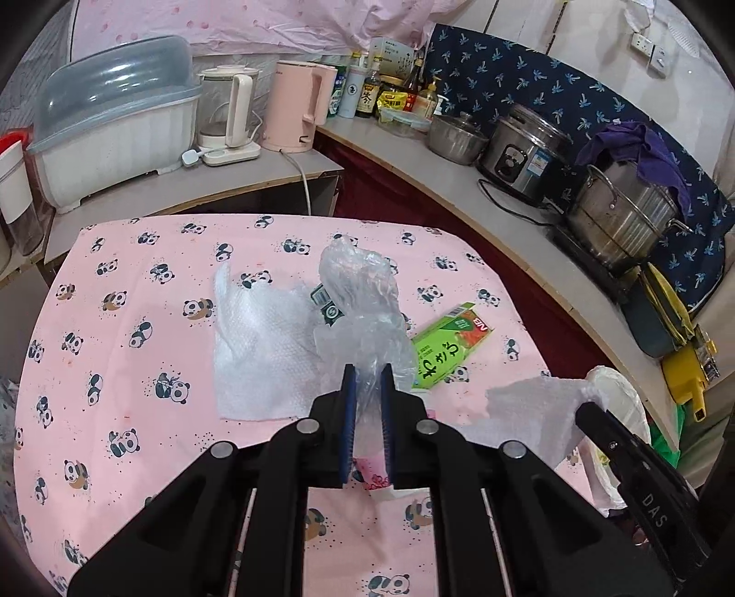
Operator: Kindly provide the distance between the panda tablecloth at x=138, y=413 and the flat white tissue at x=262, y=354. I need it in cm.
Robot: 13.8
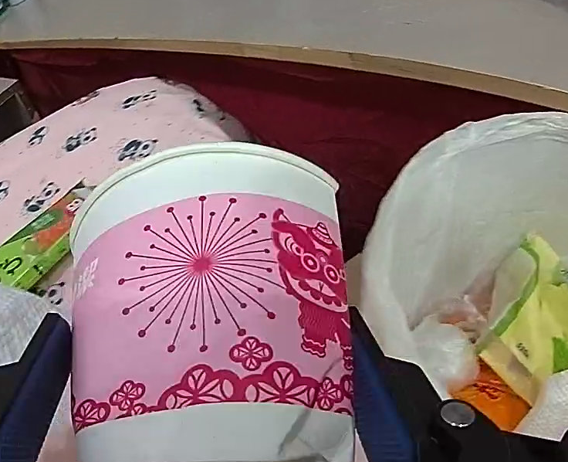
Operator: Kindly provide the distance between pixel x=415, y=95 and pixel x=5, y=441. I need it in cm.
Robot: 43.0
